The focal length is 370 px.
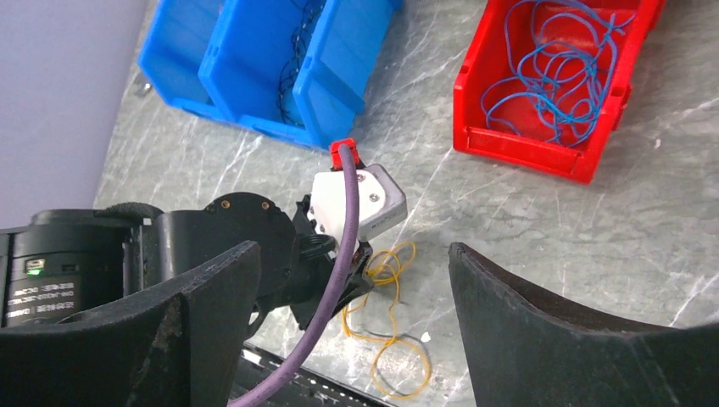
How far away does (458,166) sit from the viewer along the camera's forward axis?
14.84 inches

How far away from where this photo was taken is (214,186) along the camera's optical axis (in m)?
0.541

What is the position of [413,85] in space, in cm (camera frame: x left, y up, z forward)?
(-5.4, 13.3, 41.9)

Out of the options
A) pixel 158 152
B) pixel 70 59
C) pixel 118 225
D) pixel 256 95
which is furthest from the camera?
pixel 70 59

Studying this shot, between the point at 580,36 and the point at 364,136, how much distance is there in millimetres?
237

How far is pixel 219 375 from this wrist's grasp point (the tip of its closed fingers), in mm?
65

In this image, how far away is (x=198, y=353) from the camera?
0.311 ft

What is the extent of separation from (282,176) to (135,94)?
42.6cm

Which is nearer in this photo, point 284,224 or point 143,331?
point 143,331

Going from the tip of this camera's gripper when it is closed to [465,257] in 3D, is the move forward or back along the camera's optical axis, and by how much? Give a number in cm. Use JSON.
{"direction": "back", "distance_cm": 2.8}

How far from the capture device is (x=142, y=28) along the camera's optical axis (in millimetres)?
746

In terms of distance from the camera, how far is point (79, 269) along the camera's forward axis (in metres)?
0.190

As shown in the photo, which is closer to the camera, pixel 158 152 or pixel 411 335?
pixel 411 335

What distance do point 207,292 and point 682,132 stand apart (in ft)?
1.205

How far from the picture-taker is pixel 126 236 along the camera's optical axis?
217 mm

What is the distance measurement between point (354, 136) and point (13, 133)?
609 millimetres

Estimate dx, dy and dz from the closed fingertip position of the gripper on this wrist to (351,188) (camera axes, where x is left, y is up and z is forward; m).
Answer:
(0.003, 0.027, 0.080)

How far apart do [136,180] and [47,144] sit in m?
0.185

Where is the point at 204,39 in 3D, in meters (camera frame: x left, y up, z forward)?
(0.242, 0.243, 0.548)

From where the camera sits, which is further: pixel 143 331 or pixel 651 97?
pixel 651 97

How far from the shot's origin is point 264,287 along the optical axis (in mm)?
185

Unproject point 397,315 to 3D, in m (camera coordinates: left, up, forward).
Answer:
(-0.032, -0.117, 0.378)

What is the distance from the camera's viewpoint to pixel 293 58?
499 mm

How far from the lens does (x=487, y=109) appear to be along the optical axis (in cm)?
35.6

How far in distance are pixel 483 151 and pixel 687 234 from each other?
167mm

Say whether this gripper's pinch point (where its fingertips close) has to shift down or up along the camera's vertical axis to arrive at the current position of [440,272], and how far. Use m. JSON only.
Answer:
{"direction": "down", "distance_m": 0.052}

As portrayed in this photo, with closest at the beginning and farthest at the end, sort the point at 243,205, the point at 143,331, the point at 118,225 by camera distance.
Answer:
the point at 143,331, the point at 243,205, the point at 118,225
